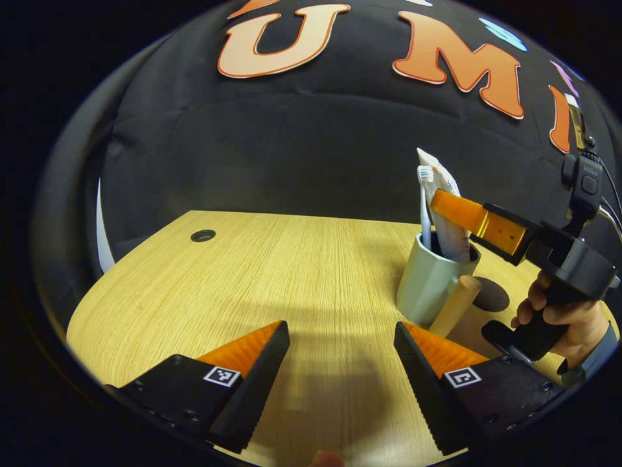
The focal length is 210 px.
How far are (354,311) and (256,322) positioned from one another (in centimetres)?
12.6

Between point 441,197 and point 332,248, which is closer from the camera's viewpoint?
point 441,197

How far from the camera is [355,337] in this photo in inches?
8.07

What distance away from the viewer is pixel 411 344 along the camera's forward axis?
0.098 meters

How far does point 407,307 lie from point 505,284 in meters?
0.251

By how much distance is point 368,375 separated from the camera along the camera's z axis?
0.509 feet

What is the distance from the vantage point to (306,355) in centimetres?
18.5

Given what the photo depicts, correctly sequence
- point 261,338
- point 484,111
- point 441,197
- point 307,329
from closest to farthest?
point 261,338 → point 441,197 → point 307,329 → point 484,111

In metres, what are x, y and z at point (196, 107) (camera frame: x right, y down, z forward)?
(-0.325, -0.379, 0.386)

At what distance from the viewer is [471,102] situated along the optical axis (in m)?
0.267

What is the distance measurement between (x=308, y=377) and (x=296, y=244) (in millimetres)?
285

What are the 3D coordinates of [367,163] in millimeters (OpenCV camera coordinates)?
(125, -181, 428)

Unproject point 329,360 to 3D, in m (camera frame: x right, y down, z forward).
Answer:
(0.014, 0.151, 0.177)

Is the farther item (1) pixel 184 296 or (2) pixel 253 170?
(2) pixel 253 170

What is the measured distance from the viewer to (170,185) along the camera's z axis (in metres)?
0.512

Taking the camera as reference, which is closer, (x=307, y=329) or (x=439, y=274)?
(x=439, y=274)

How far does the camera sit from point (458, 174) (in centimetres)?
39.2

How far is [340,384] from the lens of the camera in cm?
14.8

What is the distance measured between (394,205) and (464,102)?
0.363 m

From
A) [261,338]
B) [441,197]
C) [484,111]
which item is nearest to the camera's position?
[261,338]

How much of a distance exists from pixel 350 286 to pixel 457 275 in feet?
0.519

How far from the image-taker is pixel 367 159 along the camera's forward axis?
0.422 m

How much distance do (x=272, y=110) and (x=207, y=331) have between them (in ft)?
1.592
